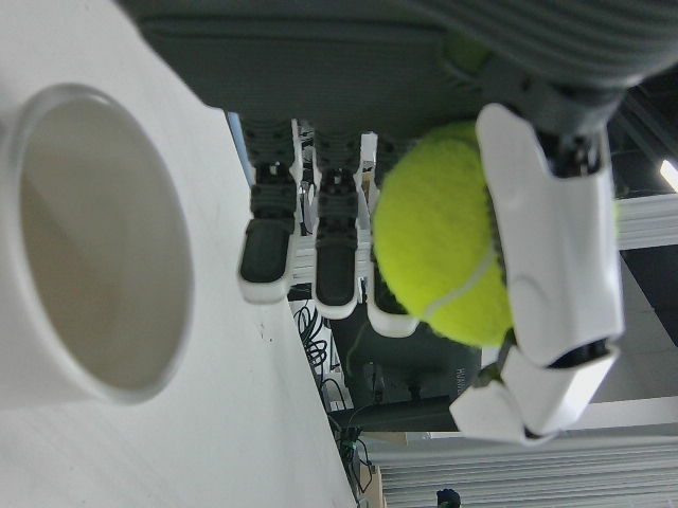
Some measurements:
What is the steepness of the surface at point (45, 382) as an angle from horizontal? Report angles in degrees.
82 deg

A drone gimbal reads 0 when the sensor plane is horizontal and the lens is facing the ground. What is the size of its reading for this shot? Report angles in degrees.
83 deg

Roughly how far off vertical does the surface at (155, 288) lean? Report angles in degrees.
6 deg

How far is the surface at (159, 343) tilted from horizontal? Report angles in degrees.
89 deg

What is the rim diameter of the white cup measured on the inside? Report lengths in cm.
9 cm

